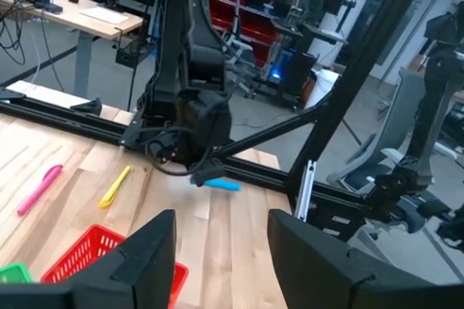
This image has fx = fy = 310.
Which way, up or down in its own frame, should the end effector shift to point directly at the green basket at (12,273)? Down.
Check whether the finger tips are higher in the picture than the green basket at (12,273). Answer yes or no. Yes.
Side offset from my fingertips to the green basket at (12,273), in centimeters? 22.5 centimeters to the left.
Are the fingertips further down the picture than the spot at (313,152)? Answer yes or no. Yes.
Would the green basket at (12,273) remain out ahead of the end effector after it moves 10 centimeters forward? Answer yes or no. Yes.
